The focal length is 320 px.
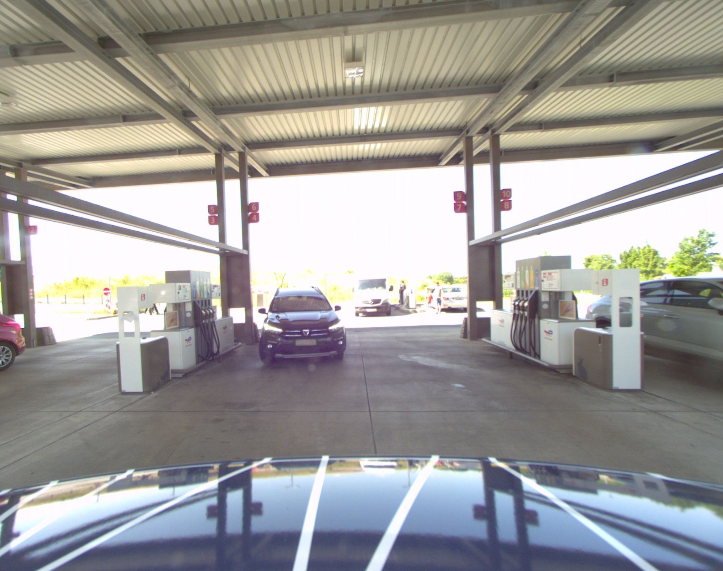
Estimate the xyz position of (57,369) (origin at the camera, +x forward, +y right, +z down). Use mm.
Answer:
(6843, -7183, 1978)

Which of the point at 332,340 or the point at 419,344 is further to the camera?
the point at 419,344

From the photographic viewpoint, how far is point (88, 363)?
7.51m

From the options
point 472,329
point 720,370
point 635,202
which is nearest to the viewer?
point 635,202

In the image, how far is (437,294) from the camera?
18.0 metres

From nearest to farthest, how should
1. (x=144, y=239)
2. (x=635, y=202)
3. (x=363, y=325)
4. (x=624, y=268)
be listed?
(x=635, y=202)
(x=144, y=239)
(x=363, y=325)
(x=624, y=268)

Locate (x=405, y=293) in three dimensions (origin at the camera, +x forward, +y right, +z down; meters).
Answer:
(20.60, 2.63, 0.50)

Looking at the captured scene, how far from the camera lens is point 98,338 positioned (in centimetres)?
1172

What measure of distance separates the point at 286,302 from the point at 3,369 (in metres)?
6.25

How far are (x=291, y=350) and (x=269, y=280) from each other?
157ft

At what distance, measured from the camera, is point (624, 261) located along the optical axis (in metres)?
36.9

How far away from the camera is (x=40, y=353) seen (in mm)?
8784

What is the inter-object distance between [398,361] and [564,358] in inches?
123

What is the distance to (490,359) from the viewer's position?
7.56 metres

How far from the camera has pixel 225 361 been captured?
294 inches

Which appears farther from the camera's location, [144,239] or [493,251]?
[493,251]

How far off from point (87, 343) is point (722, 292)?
1600 cm

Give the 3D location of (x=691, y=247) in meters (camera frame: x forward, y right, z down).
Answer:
(31.20, 27.85, -3.16)

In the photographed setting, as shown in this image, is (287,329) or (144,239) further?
(287,329)

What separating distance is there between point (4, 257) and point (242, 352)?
812 cm

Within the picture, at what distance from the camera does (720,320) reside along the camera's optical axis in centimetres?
469

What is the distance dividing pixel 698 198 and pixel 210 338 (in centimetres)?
783

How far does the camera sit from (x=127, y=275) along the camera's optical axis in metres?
49.8
